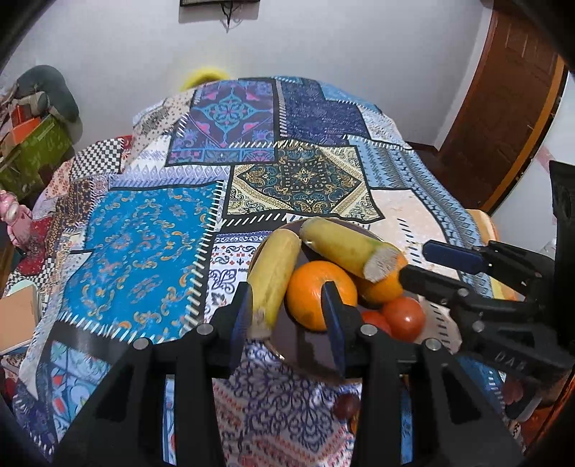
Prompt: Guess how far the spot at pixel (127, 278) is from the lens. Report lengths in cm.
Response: 19.3 cm

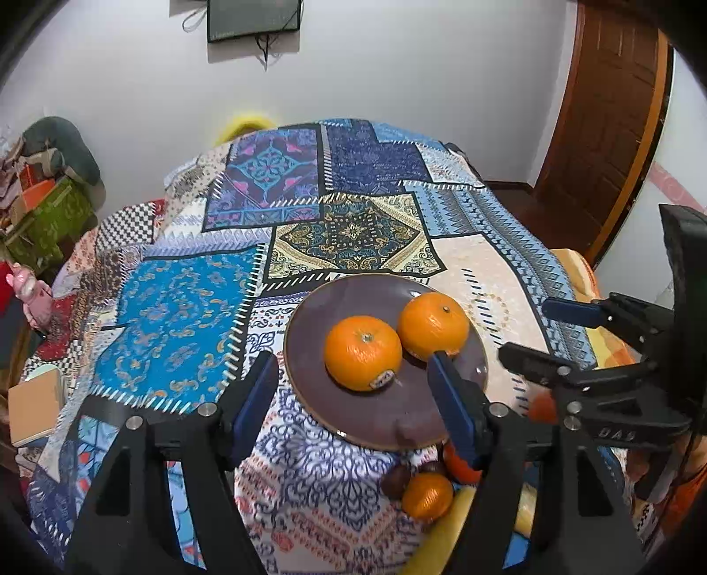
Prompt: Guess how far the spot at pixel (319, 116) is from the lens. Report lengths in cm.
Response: 115.4 cm

